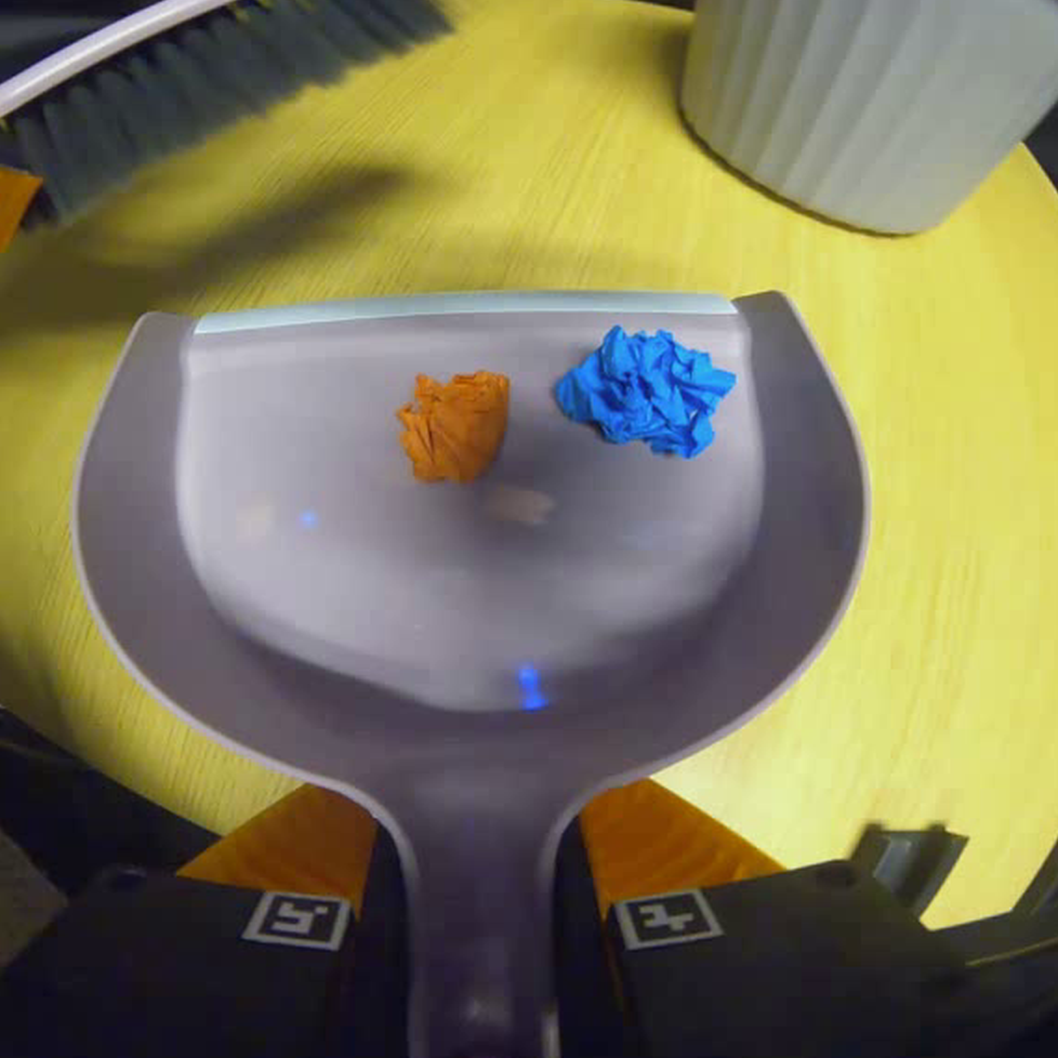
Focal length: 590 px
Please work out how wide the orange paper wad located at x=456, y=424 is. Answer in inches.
1.3 in

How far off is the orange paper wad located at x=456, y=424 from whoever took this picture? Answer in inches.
6.9 in

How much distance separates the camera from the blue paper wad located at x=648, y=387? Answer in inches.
6.7 in

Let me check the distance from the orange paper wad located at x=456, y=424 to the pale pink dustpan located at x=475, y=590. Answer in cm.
5.5 cm

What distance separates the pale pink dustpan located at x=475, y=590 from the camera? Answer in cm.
16.8 cm

